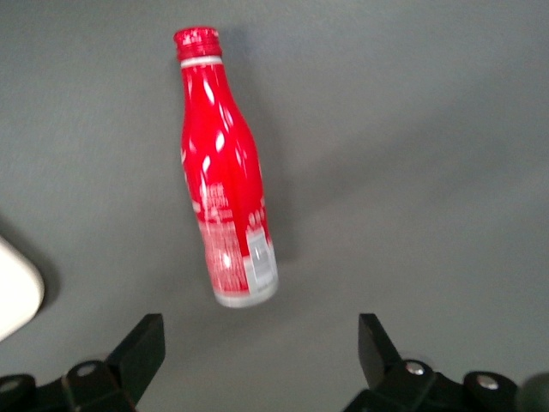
Point to a bottle, then give the depth in mm.
Answer: <221, 207>, 209 mm
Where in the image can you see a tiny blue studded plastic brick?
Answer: not visible
